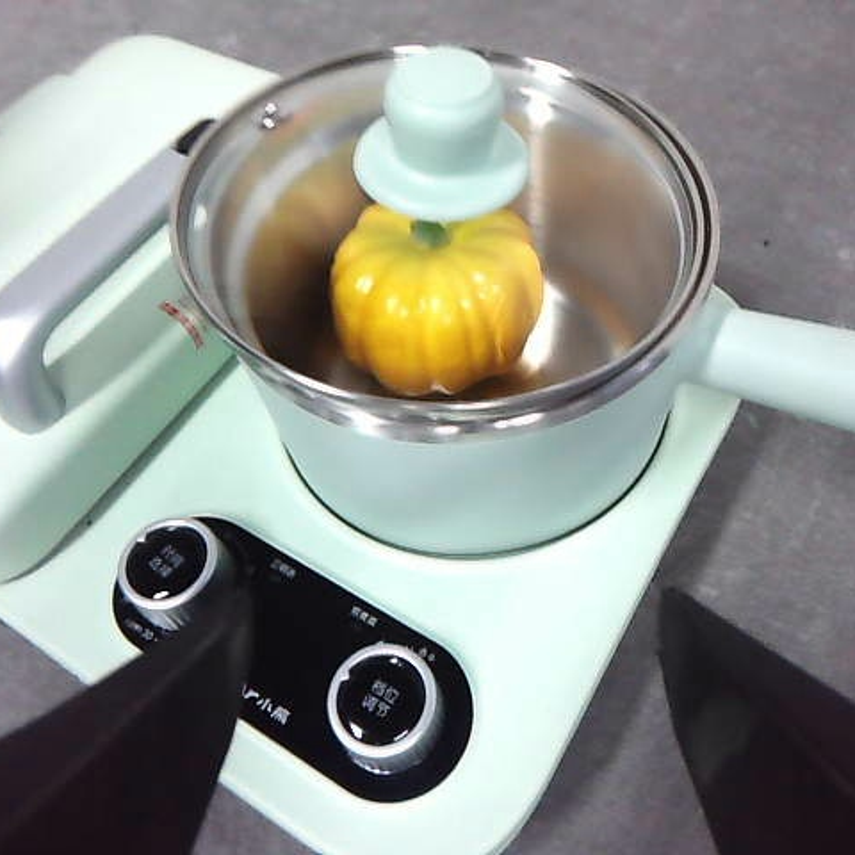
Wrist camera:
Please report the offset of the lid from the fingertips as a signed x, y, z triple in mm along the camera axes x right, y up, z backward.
(-3, 106, -82)
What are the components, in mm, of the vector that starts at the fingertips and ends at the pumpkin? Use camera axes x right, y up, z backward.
(-6, 69, -155)
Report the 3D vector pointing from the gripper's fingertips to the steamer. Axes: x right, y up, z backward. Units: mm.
(0, 17, -102)
